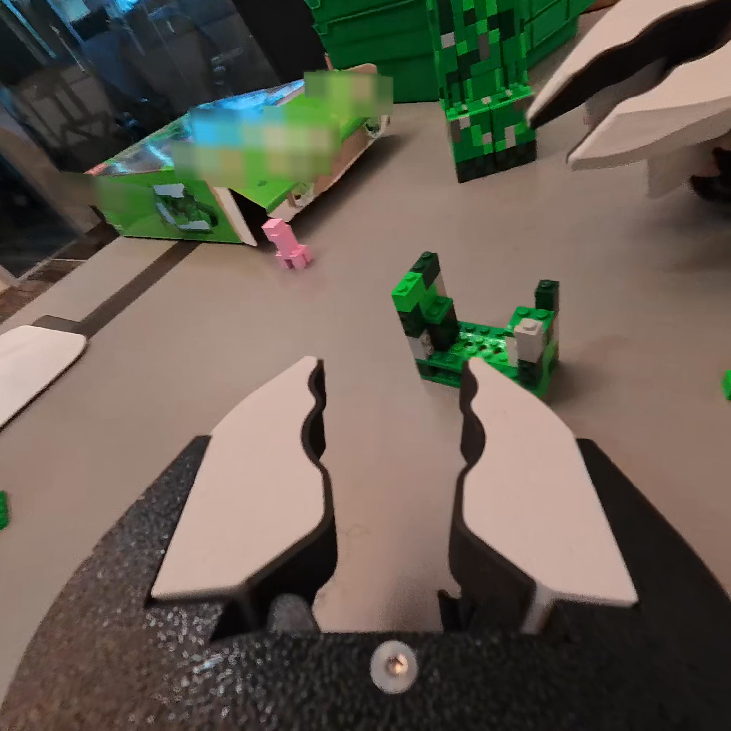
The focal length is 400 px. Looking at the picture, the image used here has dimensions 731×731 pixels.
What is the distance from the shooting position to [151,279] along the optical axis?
43.7 cm

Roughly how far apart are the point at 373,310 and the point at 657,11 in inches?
7.49

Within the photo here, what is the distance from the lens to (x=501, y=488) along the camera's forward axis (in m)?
0.077

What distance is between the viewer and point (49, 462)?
27.8 cm

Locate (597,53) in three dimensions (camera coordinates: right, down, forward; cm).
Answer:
(9.6, -12.8, 16.6)

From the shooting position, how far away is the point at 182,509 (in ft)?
0.246

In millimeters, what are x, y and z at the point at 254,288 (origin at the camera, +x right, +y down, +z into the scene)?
(-93, -64, 352)

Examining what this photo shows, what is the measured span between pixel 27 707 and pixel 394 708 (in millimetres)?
45

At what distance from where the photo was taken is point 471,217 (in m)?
0.314

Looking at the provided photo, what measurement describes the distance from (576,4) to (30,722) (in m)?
0.698

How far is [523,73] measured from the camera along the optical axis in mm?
328

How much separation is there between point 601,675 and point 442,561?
0.369ft

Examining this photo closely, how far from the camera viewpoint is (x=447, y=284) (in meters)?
0.269

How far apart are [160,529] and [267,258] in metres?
0.342

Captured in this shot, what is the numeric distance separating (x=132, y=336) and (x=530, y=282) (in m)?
0.329

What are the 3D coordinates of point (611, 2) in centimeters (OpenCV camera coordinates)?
(34.1, -49.4, 55.8)

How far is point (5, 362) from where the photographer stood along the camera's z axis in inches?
15.92

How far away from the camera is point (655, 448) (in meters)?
0.151
